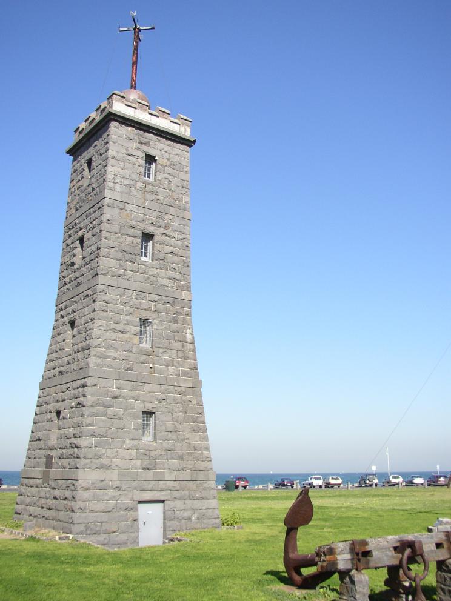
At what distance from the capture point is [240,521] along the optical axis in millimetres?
20953

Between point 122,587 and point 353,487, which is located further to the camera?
point 353,487

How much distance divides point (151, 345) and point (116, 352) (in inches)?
54.2

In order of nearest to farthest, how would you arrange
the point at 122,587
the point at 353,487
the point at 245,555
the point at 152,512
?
the point at 122,587, the point at 245,555, the point at 152,512, the point at 353,487

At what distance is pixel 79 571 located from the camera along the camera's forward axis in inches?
476

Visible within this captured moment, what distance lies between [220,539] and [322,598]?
23.2ft

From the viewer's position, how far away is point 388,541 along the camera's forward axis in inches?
360

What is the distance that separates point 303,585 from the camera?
1006cm

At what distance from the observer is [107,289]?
59.5ft

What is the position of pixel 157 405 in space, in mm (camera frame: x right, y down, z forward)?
(-2249, 3448, 18188)

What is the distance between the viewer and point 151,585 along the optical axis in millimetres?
10875

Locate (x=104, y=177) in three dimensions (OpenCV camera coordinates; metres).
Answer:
(-4.26, -4.32, 19.42)

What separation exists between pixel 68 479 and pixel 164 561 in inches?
187

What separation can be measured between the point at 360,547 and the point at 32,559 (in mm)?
8269

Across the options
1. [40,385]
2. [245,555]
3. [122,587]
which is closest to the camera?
[122,587]

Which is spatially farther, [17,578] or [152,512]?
[152,512]

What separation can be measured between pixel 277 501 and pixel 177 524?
17.0 meters

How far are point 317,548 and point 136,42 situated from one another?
20.7 m

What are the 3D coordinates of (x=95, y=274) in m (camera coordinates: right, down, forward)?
(-4.32, -0.86, 18.33)

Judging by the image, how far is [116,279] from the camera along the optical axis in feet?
60.4

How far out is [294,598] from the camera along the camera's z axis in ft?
31.5

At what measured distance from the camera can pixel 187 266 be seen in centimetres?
2042
